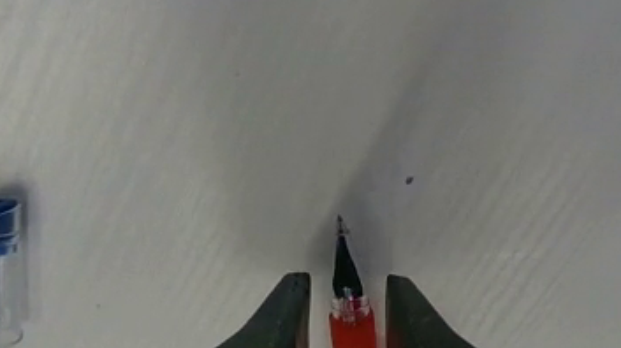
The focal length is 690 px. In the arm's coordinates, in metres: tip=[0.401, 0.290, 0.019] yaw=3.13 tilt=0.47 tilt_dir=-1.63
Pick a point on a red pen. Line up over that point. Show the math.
Red pen: pixel (352, 319)
Where the gripper would land: (345, 280)
Offset right in the picture ≈ 0.002 m
Offset up in the picture ≈ -0.009 m
Picture right, in the arm's axes = (cos(yaw), sin(yaw)) = (cos(3.13), sin(3.13)) = (-1.000, 0.012)
Picture up, in the arm's axes = (-sin(yaw), cos(yaw)) = (-0.012, -1.000)
Move = offset right · picture right + offset up · picture up = 0.002 · (-1.000, 0.012) + (-0.009) · (-0.012, -1.000) = (-0.002, 0.009) m
Target = tip + move = (0.401, 0.290) + (-0.002, 0.009) = (0.399, 0.299) m
Distance to move = √((-0.002)² + 0.009²) = 0.009 m
Lined up already (within 0.02 m)? 0.009 < 0.02, so yes
